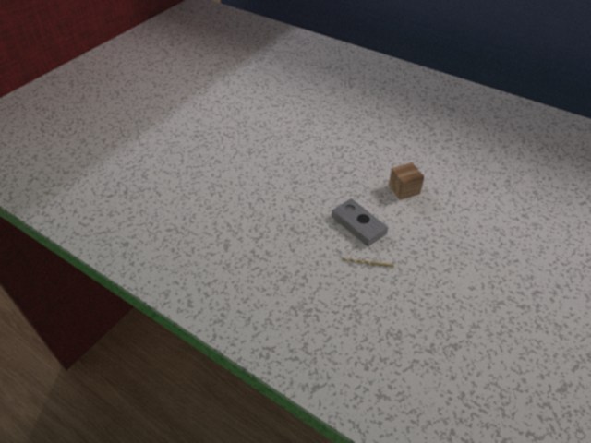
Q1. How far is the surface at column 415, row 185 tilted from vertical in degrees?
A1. 0

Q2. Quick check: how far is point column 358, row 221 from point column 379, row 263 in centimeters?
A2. 7.4

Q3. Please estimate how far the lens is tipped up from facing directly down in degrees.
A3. 43

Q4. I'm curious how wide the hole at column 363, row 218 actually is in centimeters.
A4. 1.7

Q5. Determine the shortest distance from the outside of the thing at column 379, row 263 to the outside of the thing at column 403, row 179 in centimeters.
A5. 11.4

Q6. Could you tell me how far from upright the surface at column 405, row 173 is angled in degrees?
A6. 90

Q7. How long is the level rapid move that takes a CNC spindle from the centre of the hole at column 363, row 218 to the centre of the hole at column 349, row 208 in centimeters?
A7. 2.5

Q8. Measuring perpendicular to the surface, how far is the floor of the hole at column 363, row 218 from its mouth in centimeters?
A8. 1.2

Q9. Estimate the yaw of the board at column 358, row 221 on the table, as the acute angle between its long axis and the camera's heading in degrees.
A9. 39

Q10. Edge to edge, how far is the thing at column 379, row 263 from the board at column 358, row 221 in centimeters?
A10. 2.4

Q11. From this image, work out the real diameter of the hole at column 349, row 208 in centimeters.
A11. 1.3

